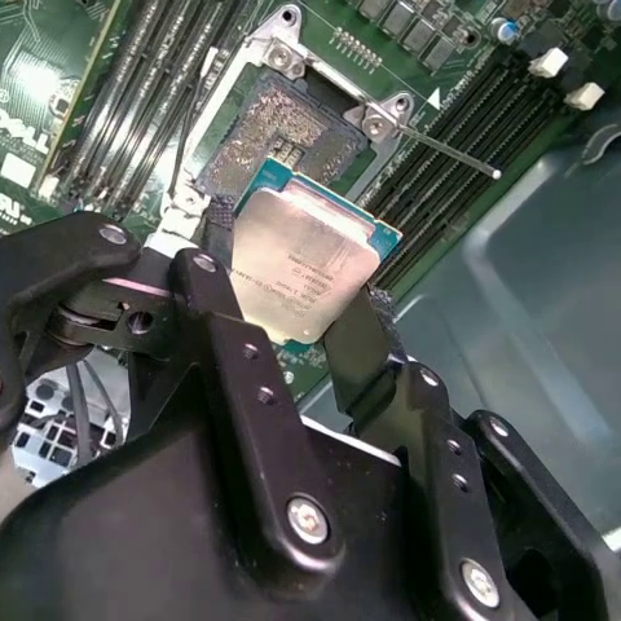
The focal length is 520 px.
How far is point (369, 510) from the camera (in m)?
0.078
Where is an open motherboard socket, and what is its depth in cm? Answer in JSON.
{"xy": [285, 130], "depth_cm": 21.0}
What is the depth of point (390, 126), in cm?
20.6
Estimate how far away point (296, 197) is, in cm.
14.0
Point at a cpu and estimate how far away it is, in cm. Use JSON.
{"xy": [304, 265], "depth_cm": 14.5}
